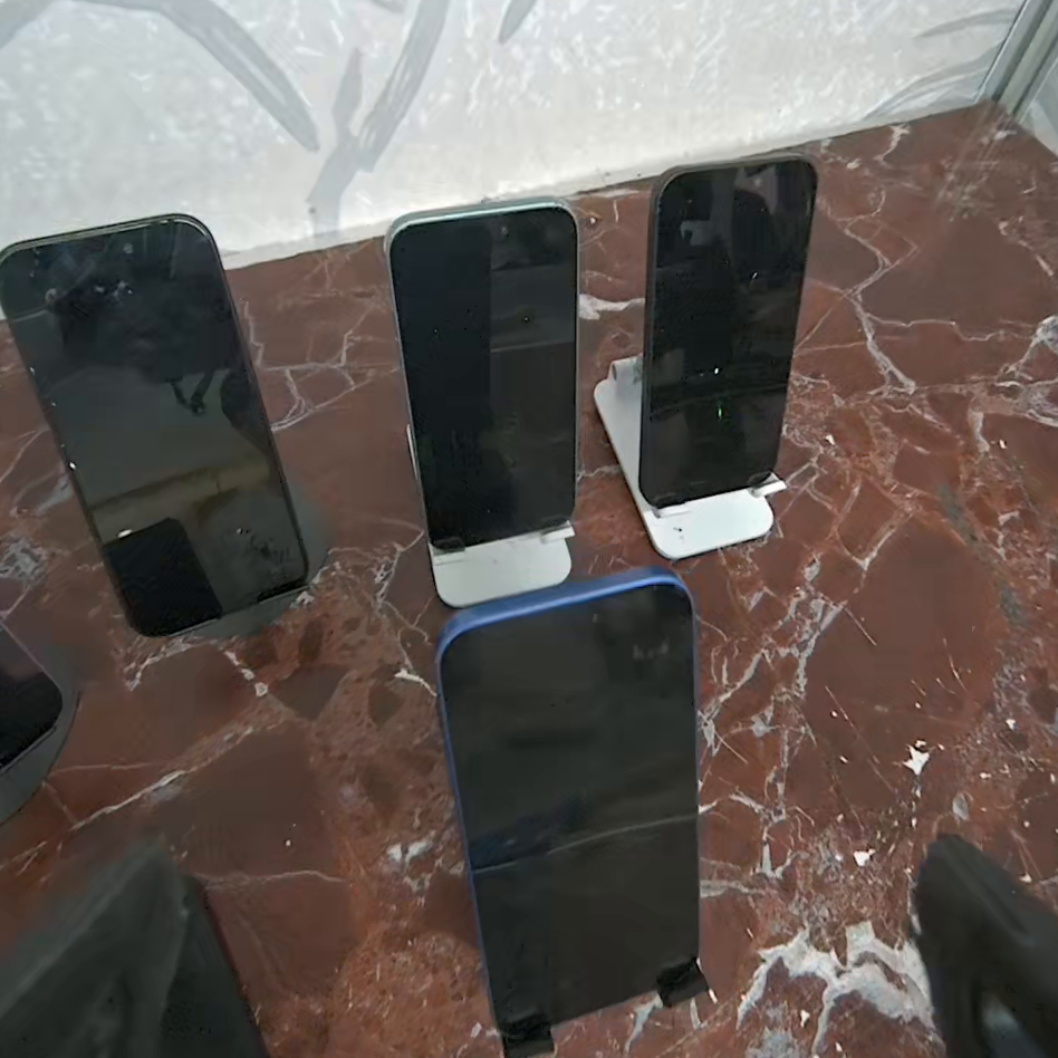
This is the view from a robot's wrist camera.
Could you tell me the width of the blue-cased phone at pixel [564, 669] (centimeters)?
about 7.1 cm

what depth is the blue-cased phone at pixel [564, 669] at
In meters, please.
about 0.199 m

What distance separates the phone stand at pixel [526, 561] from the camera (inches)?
about 14.4 in

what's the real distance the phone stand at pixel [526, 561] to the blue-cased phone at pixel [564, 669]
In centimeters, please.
about 16.7 cm

